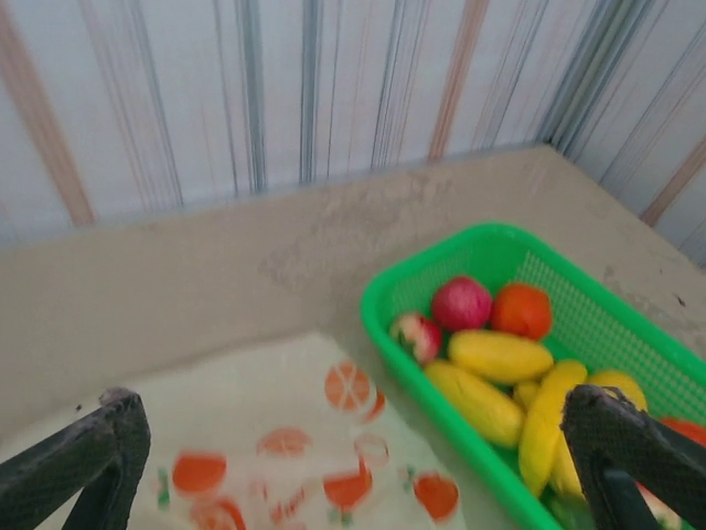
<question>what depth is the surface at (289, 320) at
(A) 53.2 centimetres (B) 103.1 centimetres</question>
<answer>A</answer>
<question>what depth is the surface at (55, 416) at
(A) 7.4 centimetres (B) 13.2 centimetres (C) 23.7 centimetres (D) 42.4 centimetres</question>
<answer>D</answer>
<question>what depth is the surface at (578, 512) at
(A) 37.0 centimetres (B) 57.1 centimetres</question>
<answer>A</answer>
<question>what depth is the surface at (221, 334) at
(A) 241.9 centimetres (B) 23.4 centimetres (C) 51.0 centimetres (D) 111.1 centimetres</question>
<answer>C</answer>
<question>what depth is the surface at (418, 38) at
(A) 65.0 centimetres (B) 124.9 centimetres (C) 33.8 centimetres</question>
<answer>A</answer>
